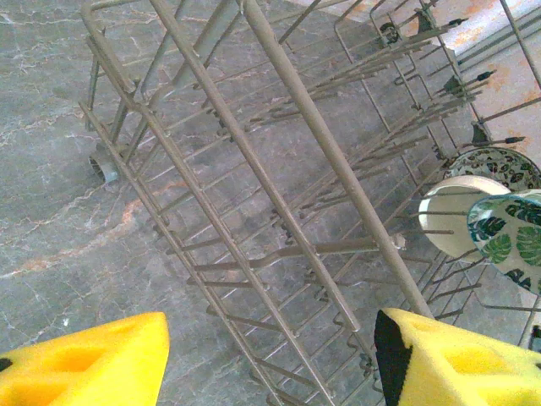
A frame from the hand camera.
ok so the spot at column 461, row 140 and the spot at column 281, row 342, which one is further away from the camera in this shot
Looking at the spot at column 461, row 140 and the spot at column 281, row 342, the one further back is the spot at column 461, row 140.

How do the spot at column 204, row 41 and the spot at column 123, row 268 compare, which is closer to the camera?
Looking at the spot at column 204, row 41 and the spot at column 123, row 268, what sits nearer the lens is the spot at column 204, row 41.

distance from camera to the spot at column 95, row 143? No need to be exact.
The spot at column 95, row 143 lies at roughly 12 inches from the camera.

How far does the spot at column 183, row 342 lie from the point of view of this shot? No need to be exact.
The distance from the camera to the spot at column 183, row 342 is 12 inches.

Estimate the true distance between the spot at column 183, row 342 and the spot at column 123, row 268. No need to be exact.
Taking depth into account, the spot at column 183, row 342 and the spot at column 123, row 268 are 3 inches apart.

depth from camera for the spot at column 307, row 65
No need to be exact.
The spot at column 307, row 65 appears at a camera distance of 18 inches.

